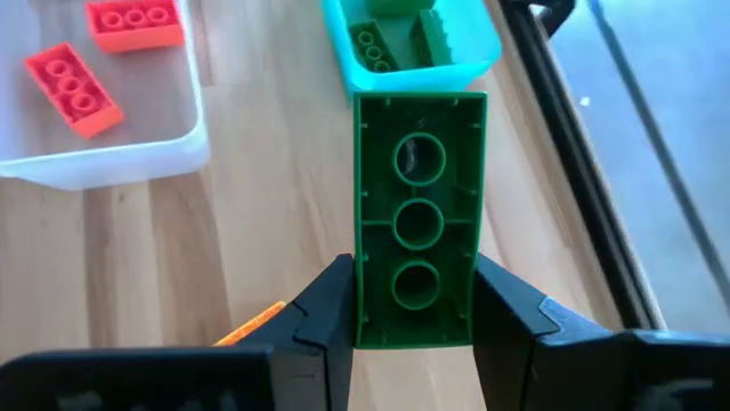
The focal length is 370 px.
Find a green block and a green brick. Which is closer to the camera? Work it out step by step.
Green block: pixel (419, 129), depth ≈ 9.2 cm
Green brick: pixel (431, 49), depth ≈ 33.1 cm
Depths: 9.2 < 33.1
Closer to the camera: green block
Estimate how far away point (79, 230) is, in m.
0.26
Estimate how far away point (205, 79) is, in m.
0.31
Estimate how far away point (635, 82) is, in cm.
164.9
